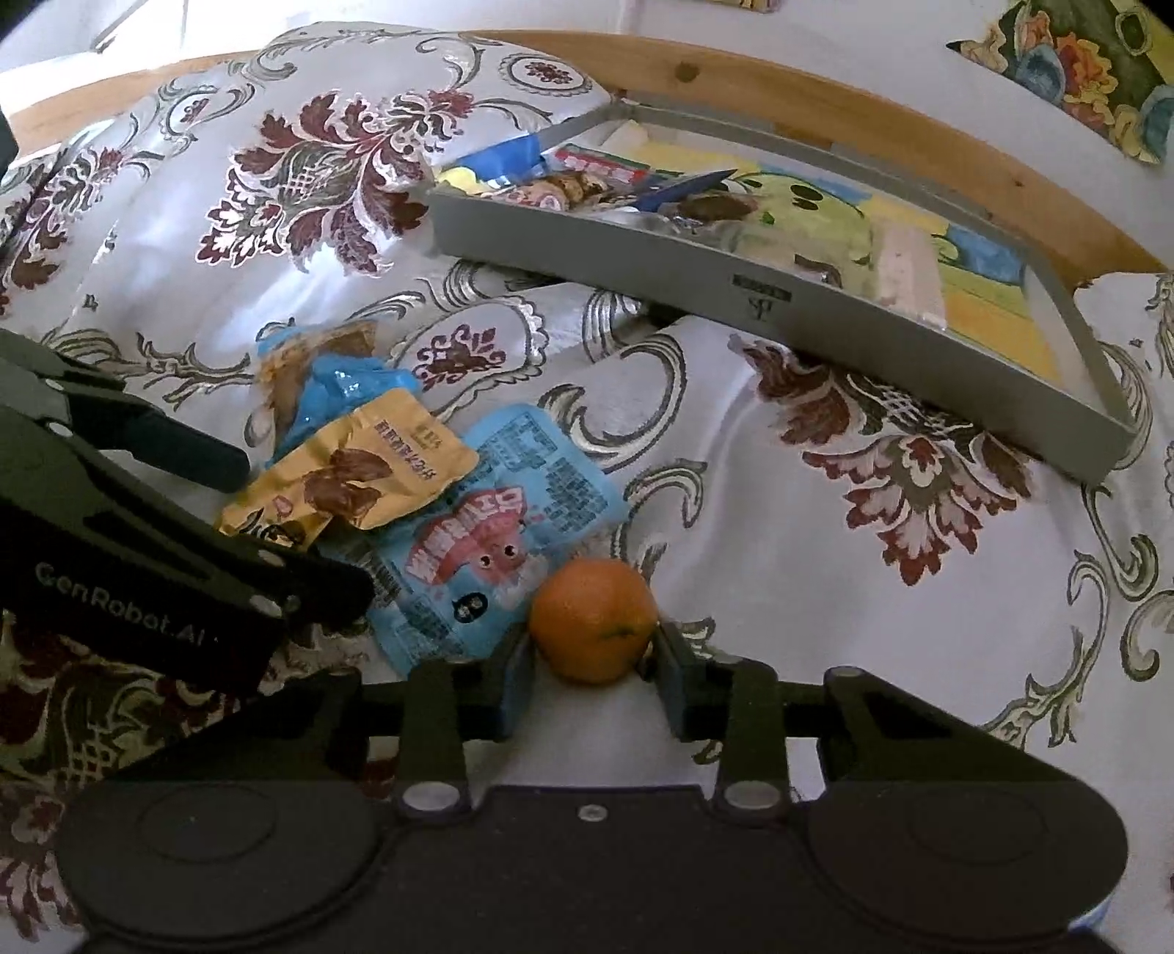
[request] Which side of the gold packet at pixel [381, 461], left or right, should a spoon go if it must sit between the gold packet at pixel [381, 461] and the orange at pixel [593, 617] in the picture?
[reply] Right
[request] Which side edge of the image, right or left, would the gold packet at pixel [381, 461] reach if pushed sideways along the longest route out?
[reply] Right
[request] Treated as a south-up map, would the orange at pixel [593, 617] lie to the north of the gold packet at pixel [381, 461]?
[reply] Yes
